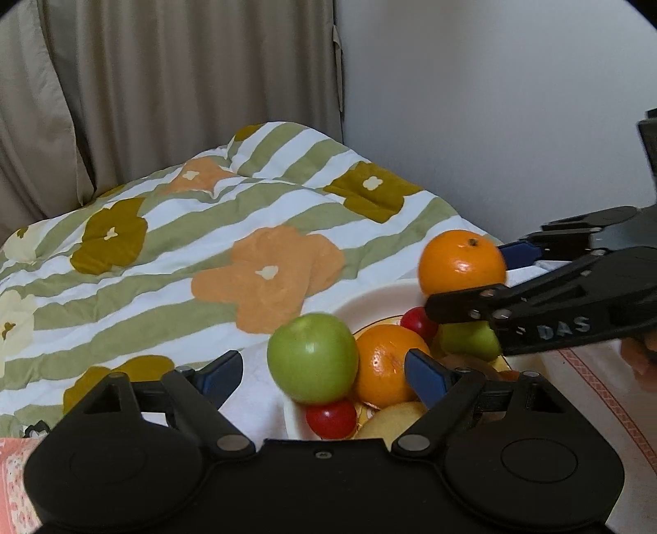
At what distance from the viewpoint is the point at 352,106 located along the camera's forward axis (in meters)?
1.081

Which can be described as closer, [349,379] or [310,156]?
[349,379]

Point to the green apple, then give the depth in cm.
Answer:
(313,357), 16.1 cm

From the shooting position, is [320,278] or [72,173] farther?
[72,173]

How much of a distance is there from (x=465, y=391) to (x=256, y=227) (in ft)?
1.992

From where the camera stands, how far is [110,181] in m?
0.846

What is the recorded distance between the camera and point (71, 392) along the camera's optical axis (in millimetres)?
386

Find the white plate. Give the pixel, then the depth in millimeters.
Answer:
[372,298], 247 millimeters

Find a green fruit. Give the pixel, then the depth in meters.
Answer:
[470, 341], 0.191 meters

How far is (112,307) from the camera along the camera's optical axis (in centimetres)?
51.1

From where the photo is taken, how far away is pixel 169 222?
2.028 feet

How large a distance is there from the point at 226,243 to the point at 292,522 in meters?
0.619

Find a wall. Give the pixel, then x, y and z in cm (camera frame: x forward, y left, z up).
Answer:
[493, 103], at (59.9, -43.7, 47.2)

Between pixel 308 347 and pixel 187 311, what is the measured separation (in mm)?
398

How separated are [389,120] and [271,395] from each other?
1.041 m

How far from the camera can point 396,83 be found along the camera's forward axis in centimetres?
84.1

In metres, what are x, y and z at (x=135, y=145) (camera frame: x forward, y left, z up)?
(0.859, 0.674, 0.503)

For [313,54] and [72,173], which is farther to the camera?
[313,54]

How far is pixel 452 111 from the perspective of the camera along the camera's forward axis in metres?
0.724

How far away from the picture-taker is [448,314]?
0.514 feet

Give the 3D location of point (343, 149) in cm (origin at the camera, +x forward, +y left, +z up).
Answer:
(85.2, -5.7, 40.9)
